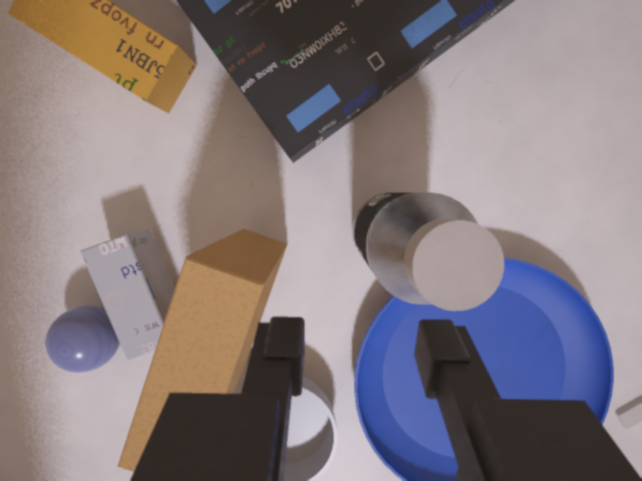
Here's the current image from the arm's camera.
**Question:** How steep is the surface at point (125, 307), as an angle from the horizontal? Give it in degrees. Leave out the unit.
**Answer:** 0

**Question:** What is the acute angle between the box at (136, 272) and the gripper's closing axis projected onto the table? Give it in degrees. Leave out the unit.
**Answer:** 70

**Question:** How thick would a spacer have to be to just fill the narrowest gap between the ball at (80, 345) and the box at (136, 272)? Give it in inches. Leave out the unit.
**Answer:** 0.3

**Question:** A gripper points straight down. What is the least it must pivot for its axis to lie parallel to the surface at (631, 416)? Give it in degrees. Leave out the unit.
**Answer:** 89

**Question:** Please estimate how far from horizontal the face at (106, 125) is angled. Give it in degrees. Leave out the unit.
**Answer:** 0

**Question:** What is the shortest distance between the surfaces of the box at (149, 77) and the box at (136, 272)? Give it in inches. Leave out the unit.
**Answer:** 2.9

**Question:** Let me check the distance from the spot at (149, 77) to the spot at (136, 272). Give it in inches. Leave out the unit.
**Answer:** 4.1

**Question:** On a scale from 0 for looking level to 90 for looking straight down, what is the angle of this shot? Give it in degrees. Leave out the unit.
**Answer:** 83

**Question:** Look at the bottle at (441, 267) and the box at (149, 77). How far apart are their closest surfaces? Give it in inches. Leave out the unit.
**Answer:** 5.1

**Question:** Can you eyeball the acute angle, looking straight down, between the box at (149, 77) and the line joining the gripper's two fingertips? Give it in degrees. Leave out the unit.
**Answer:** 32

